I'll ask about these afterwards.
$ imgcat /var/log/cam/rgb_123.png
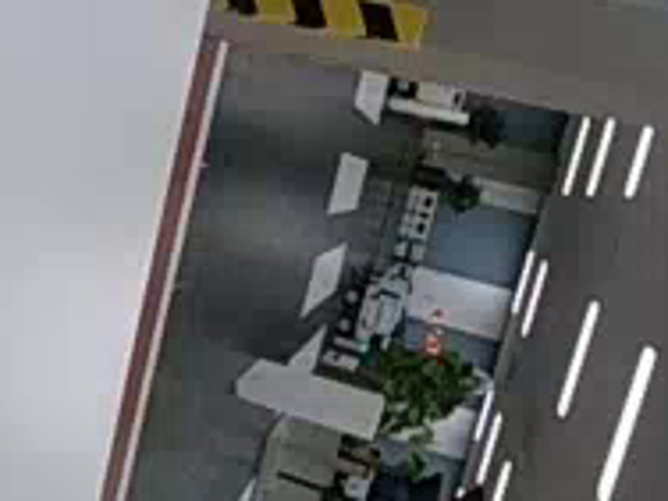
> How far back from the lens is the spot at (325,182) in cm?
614
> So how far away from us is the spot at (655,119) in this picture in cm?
237
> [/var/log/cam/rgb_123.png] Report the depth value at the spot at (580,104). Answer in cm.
240
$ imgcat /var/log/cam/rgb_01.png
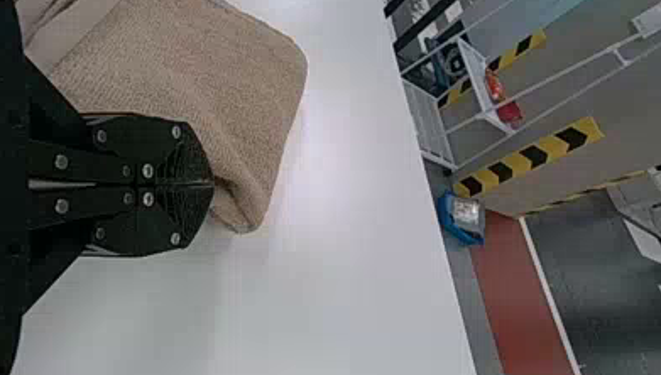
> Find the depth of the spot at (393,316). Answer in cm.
32
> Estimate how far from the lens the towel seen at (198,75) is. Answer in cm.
27
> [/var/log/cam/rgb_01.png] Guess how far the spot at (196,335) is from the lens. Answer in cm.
21
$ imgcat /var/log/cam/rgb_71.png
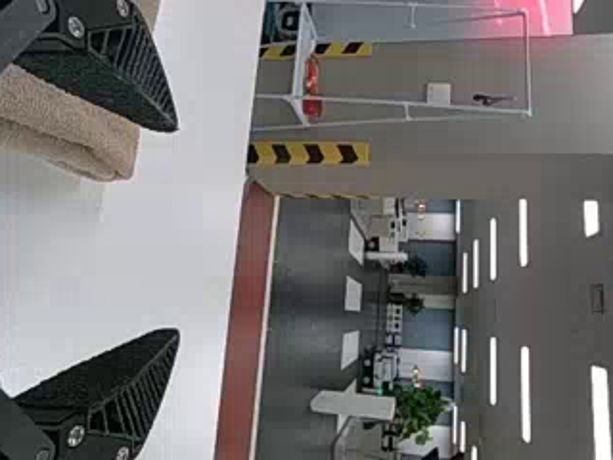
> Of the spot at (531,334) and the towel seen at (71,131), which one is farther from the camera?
spot at (531,334)
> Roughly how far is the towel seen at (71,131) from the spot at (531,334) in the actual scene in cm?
629
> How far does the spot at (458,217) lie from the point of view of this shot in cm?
1135
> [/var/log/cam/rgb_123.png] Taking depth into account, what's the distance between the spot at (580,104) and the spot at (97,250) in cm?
221
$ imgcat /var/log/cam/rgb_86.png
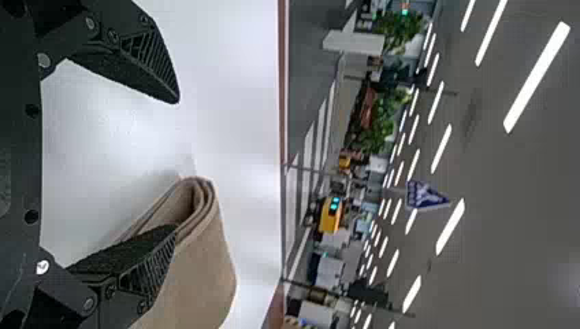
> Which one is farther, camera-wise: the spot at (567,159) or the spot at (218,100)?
spot at (567,159)
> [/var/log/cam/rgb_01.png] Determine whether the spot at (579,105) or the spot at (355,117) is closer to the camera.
spot at (355,117)
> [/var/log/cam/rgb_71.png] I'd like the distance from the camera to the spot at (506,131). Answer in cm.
203
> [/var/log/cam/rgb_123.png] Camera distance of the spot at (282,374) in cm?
502
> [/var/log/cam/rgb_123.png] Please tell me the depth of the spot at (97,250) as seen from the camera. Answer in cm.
40
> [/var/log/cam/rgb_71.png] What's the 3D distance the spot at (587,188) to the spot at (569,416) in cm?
286
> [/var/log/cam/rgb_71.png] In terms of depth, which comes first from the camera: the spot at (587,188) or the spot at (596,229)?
spot at (587,188)
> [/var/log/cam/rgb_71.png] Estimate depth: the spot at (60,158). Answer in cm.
28
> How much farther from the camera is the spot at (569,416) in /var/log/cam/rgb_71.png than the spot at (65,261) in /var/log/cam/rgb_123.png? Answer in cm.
360
